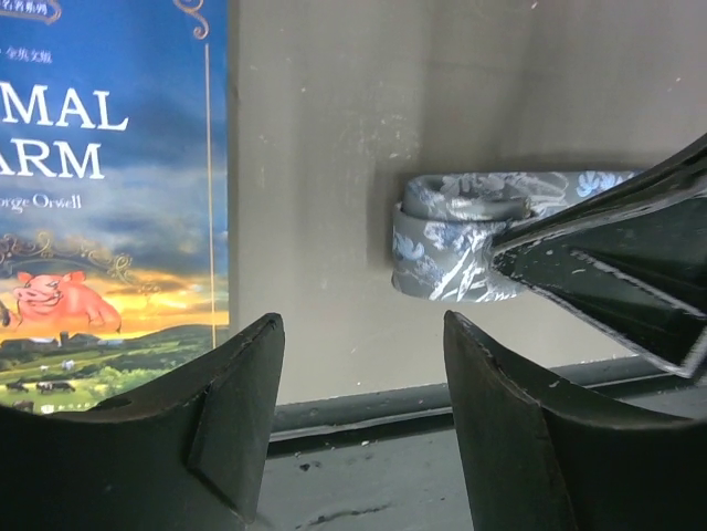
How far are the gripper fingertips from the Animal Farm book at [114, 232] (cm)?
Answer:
Approximately 11.1 centimeters.
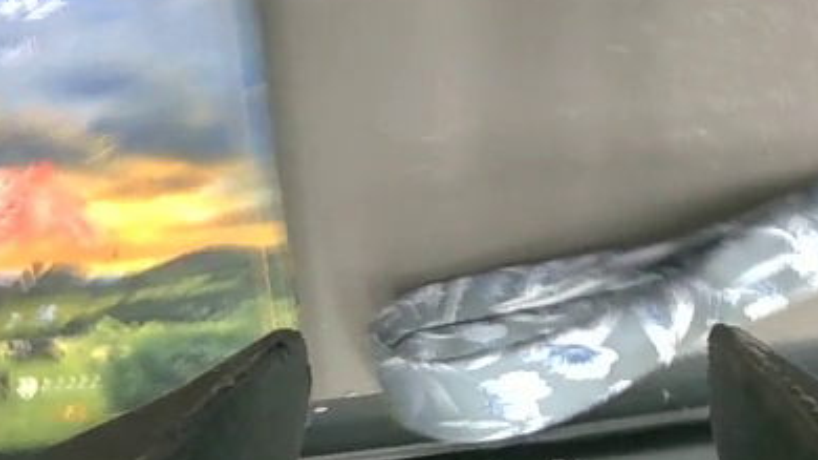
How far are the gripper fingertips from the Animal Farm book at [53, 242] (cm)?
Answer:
Approximately 15.1 centimeters.
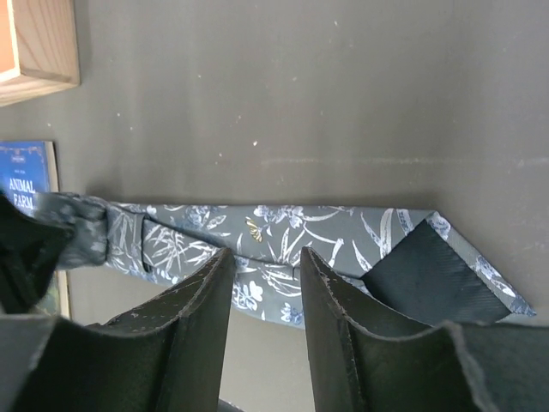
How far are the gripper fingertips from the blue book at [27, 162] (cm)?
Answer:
Approximately 36.2 centimeters.
